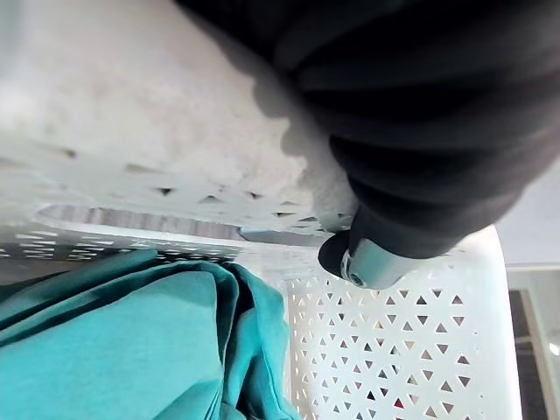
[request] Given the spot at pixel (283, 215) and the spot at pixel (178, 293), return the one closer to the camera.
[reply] The spot at pixel (283, 215)
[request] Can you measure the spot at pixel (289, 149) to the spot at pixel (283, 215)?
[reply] 2.9 cm
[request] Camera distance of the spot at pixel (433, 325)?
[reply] 14.8 cm
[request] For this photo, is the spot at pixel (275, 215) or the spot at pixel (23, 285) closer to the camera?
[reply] The spot at pixel (275, 215)
